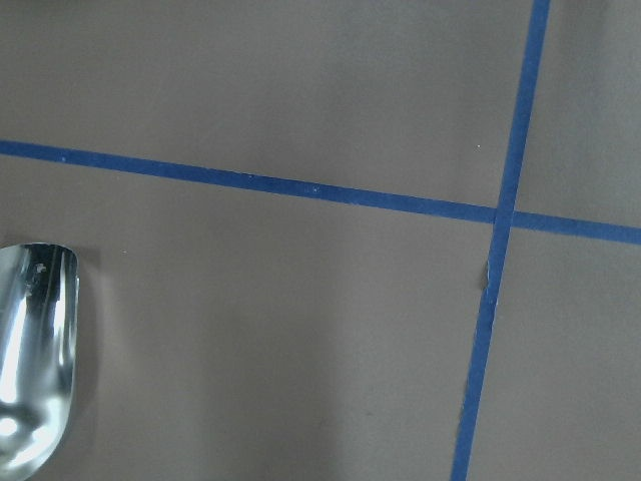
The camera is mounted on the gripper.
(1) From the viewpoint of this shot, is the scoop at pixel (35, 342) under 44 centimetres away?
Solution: yep
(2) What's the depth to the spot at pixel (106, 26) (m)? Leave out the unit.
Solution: 0.301
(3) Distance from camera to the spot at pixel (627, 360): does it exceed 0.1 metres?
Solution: yep
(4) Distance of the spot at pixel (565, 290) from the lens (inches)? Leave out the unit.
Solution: 11.3
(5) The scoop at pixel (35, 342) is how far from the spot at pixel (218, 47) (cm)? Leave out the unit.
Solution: 22.8
